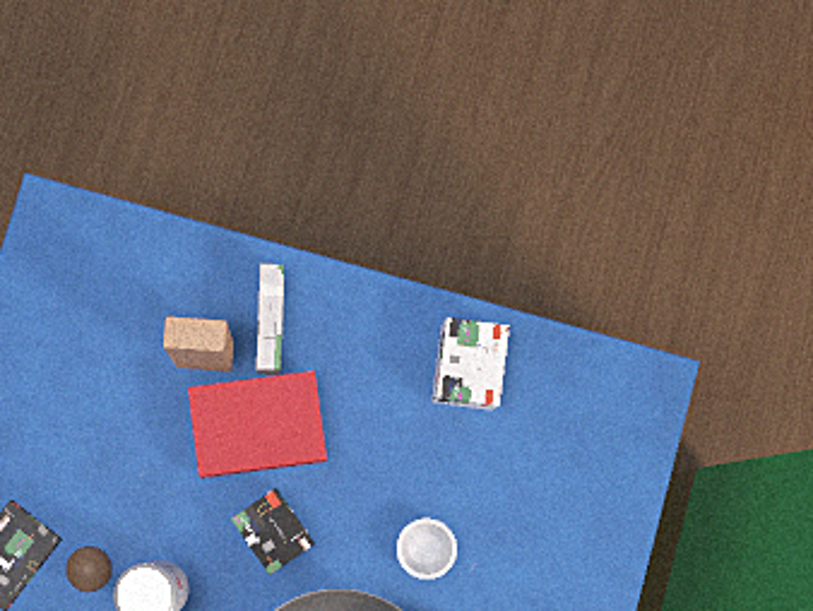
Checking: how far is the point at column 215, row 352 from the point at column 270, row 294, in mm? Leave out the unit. 115
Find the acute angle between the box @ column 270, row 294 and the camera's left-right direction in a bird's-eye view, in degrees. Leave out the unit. 89
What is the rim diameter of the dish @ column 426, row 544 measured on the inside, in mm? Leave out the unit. 47
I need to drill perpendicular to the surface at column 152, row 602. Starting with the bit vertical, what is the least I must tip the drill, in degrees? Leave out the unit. 1
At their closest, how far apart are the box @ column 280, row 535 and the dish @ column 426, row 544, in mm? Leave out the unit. 76
